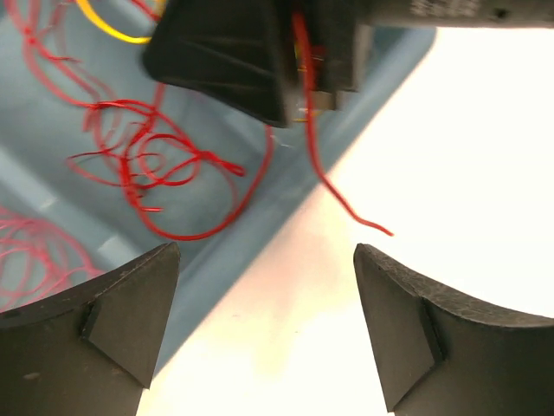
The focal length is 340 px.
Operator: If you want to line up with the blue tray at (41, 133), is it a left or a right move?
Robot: Left!
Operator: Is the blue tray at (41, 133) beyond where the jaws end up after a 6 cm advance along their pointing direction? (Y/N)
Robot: Y.
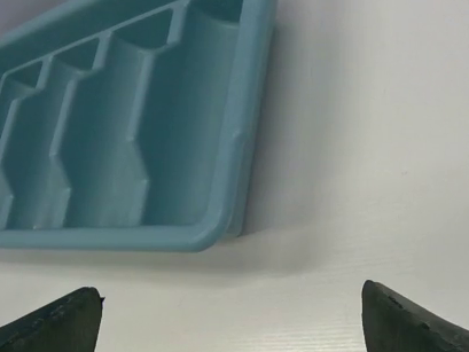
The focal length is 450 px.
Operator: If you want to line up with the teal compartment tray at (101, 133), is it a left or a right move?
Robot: Left!
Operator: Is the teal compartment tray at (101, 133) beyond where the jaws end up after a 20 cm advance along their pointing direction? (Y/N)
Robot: Y.
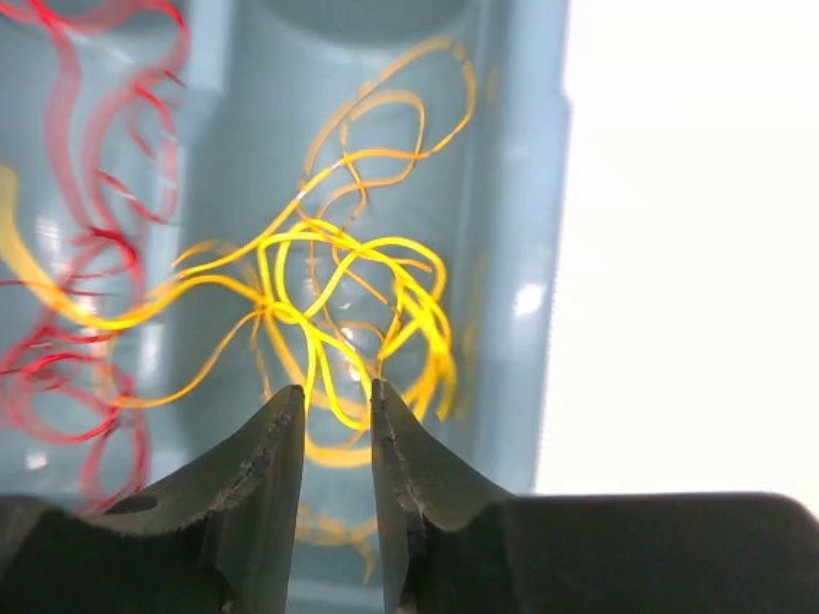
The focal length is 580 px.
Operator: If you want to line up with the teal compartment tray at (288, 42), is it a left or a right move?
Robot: Left!
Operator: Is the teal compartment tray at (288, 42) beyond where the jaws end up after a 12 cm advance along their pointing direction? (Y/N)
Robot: Y.
